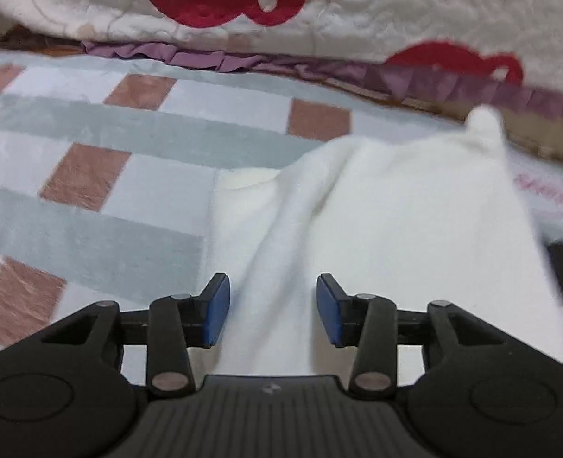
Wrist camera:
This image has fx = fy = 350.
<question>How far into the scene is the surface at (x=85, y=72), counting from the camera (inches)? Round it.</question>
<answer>14 inches</answer>
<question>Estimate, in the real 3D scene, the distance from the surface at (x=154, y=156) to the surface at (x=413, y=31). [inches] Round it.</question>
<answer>13 inches</answer>
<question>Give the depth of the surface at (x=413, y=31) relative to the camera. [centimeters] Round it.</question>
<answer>34 centimeters</answer>
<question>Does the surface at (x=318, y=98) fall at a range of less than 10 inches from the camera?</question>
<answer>no</answer>
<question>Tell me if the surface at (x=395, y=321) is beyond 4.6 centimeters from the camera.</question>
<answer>yes</answer>
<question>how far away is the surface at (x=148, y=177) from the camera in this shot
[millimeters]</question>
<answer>284 millimeters</answer>
